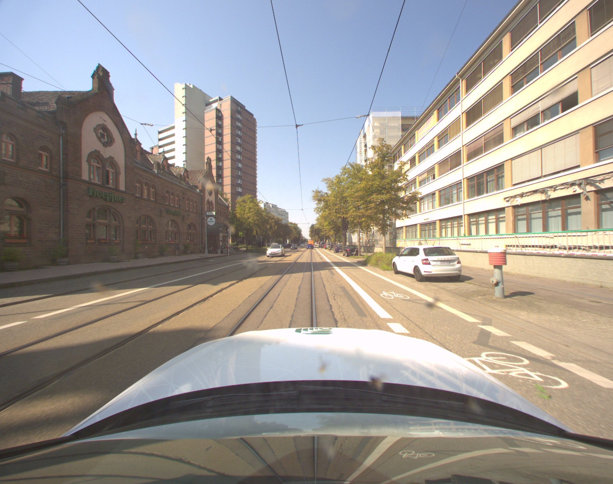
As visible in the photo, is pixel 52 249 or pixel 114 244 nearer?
pixel 52 249

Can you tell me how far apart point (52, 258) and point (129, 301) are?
11988 millimetres

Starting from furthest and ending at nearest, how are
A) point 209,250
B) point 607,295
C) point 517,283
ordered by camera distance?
point 209,250, point 517,283, point 607,295

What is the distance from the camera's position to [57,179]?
13.6 metres

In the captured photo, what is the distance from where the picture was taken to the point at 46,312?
546cm

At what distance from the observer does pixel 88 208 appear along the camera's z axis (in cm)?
1509

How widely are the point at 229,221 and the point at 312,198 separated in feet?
69.9

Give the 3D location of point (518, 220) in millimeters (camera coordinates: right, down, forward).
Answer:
(18532, -1815, 20491)

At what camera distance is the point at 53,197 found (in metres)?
13.4

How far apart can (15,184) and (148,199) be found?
9.60m

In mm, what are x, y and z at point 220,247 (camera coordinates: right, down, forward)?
(-12431, 923, 31440)

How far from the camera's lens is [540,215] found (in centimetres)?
1856

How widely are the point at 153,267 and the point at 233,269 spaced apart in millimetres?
5957

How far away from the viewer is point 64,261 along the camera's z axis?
523 inches

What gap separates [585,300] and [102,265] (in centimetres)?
2159

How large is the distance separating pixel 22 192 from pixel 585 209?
33196 mm

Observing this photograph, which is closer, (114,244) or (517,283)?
(517,283)

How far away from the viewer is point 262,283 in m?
9.00

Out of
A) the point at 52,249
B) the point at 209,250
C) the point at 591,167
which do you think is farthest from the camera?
the point at 209,250

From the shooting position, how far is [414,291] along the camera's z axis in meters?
7.54

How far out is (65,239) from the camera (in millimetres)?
13757

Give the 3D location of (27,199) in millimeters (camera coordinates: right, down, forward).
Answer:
(-15047, -2153, 12177)

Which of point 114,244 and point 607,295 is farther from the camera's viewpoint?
point 114,244
